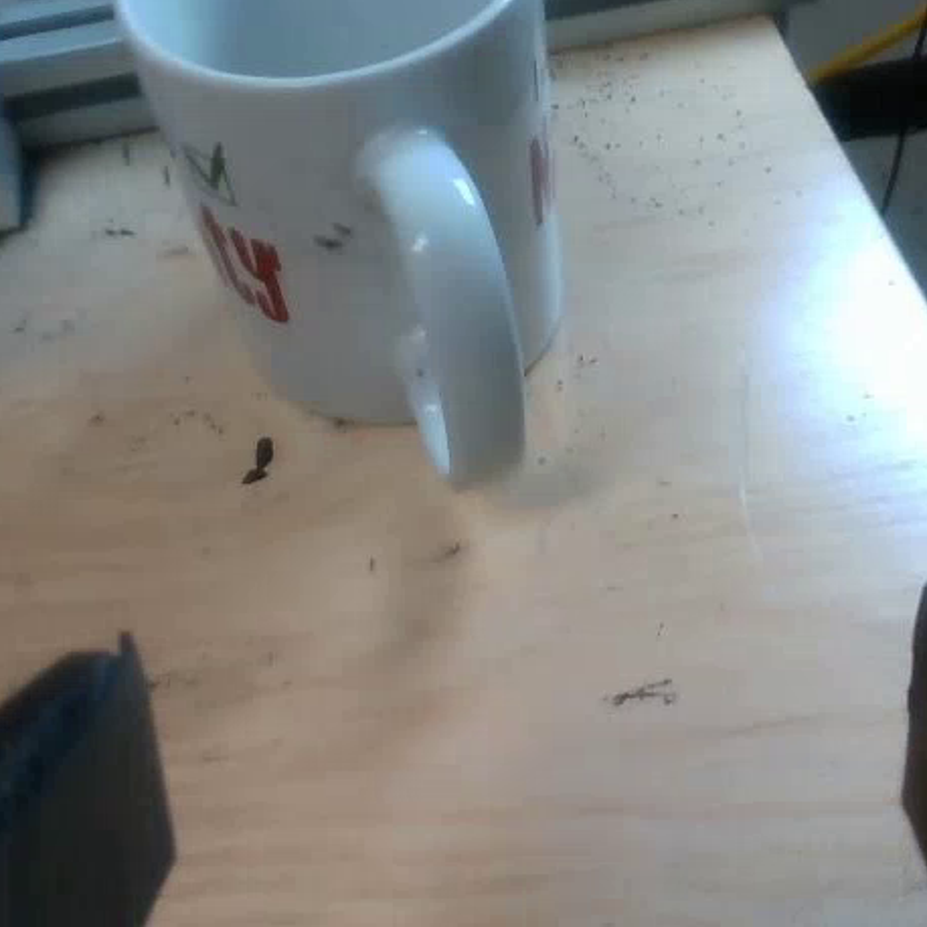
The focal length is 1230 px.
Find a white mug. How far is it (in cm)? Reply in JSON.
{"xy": [353, 102], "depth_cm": 22.2}
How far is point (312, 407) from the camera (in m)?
0.30
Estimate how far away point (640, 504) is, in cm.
27.5
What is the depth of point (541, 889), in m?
0.22
